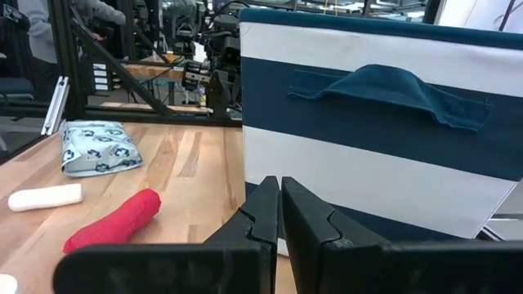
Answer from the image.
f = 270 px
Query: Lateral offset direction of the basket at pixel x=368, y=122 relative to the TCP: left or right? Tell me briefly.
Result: Confirmed: right.
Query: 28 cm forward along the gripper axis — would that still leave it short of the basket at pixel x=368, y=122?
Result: nope
